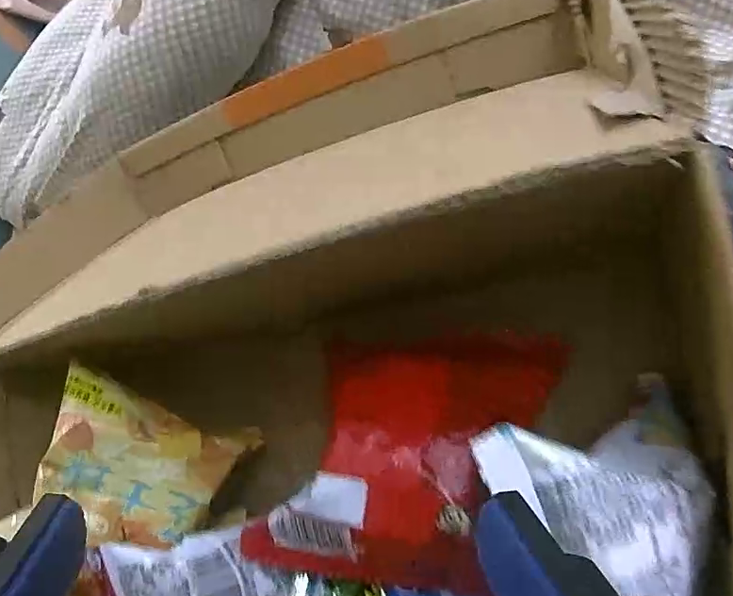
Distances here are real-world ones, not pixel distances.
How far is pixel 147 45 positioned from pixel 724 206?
1.133 feet

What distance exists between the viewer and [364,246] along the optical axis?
0.154m

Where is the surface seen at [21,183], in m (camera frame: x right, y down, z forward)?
(-0.300, -0.108, 0.441)

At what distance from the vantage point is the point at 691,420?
0.176m

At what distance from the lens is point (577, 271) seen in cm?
21.4

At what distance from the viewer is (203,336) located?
0.239 m

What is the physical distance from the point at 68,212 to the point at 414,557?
0.849 ft

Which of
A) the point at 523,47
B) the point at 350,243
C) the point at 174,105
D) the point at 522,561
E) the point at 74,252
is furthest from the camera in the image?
the point at 174,105

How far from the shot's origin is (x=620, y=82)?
16.6 cm

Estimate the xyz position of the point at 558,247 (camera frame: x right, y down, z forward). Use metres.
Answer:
(0.064, -0.017, 0.187)

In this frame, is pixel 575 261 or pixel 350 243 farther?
pixel 575 261

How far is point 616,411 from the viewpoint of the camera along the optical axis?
0.203 m

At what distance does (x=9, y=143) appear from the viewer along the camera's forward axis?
1.497 feet

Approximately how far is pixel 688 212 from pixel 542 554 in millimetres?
91

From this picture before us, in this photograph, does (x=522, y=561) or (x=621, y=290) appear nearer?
(x=522, y=561)

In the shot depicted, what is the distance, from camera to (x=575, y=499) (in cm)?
13.2

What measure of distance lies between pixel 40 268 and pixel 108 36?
18.5 cm
